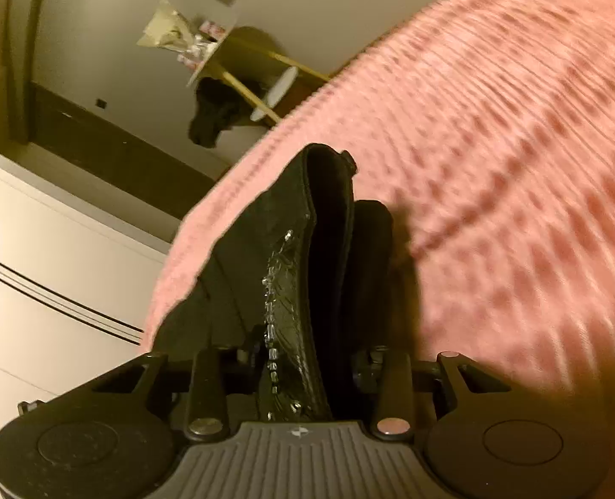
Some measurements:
(1) depth from camera for the bedspread at (508, 185)
A. 32 cm B. 15 cm
Solution: B
(2) please estimate depth for the white wardrobe at (40, 248)
A. 112 cm B. 56 cm
Solution: A
(3) What's the distance from my viewpoint to the spot at pixel (170, 92)?
A. 784 cm B. 389 cm C. 96 cm D. 193 cm
Solution: D
(4) How far is the white wardrobe at (40, 248) to the small round side table at (282, 91)?
A. 149 cm B. 75 cm C. 38 cm
Solution: A
